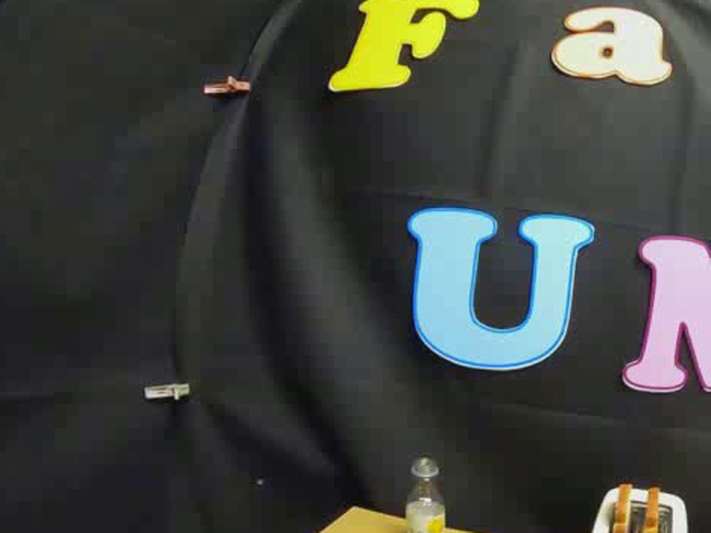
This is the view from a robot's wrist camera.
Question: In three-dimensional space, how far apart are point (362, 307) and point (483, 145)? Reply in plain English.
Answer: 16.0 inches or so.

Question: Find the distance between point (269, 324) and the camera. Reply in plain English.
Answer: The depth is 38.8 inches.

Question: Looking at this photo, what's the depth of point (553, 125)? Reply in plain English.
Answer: I'd estimate 32.2 inches.

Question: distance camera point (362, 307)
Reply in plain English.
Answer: 35.9 inches from the camera.

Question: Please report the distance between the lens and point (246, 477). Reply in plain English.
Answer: 37.6 inches.

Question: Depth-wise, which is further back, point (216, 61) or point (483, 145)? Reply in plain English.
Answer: The farther one is point (216, 61).

